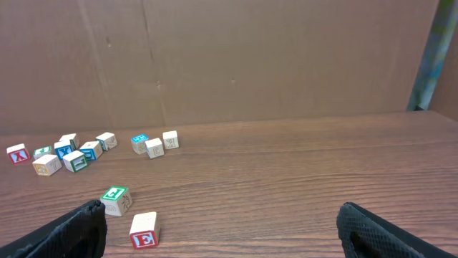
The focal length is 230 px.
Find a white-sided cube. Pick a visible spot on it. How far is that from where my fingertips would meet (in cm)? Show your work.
Where the fingertips would meet: at (226, 213), depth ≈ 9.5 cm
White-sided cube: at (46, 165), depth ≈ 44.5 cm
Forward = object depth - fingertip depth = 44.5 - 9.5 = 35.0 cm
Right of the fingertips ≈ -34.8 cm
Down from the fingertips ≈ 3.7 cm
Distance = √(forward² + right² + down²) = √(35.0² + (-34.8)² + 3.7²) = 49.5 cm
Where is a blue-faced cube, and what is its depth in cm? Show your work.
Pixel: (91, 147)
Edges: (86, 143), (98, 157)
Size in the image = √((98 - 86)² + (157 - 143)²) = 18 px
Physical size ≈ 4.0 cm
Depth = focal length × physical size / size in the image = 230 × 4.0 / 18 = 51.1 cm
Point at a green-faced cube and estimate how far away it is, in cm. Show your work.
Pixel: (117, 200)
Edges: (111, 186), (121, 215)
Size in the image = √((121 - 111)² + (215 - 186)²) = 31 px
Physical size ≈ 4.7 cm
Depth = focal length × physical size / size in the image = 230 × 4.7 / 31 = 34.9 cm
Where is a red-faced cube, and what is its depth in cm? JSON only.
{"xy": [18, 153], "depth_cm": 50.3}
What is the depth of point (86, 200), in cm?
38.5
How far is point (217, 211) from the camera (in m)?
0.347
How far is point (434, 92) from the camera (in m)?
0.612
